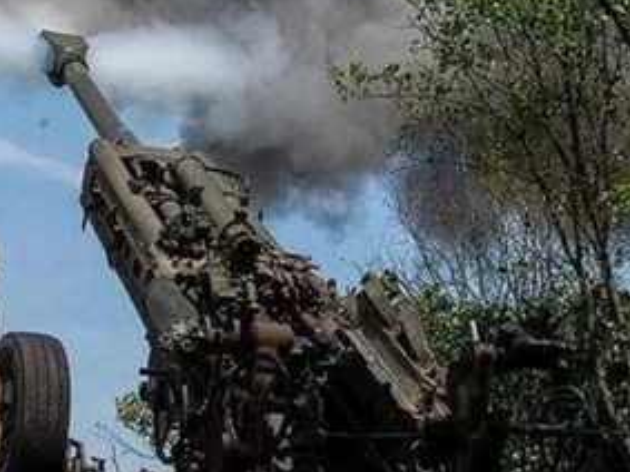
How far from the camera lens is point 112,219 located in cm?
1039

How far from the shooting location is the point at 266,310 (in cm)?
870

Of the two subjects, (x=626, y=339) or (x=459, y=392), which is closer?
(x=459, y=392)

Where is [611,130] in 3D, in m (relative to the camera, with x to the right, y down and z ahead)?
(1.93, -0.69, 13.43)

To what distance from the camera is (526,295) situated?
47.5 feet

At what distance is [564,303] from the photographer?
13749mm

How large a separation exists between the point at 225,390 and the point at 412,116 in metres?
6.00

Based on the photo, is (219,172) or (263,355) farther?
(219,172)

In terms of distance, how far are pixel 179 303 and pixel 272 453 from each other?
1264 mm

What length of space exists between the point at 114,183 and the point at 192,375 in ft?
6.42

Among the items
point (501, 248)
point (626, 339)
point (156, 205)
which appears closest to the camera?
point (156, 205)

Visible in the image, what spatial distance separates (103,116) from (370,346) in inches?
116

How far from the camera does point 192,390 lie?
8662 millimetres

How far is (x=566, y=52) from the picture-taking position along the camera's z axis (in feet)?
43.0

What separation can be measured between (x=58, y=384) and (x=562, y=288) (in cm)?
624

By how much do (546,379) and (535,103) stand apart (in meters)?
2.04

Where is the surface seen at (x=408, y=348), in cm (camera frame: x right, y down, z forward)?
(41, 49, 896)

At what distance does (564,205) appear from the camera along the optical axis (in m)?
13.6

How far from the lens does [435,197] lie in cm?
1693

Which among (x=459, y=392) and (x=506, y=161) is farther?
(x=506, y=161)

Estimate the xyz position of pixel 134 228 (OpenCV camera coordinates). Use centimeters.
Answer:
(-89, -4, 1004)

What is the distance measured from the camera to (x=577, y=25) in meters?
12.9

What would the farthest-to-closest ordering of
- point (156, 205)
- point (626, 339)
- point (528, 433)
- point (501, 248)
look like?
1. point (501, 248)
2. point (626, 339)
3. point (156, 205)
4. point (528, 433)
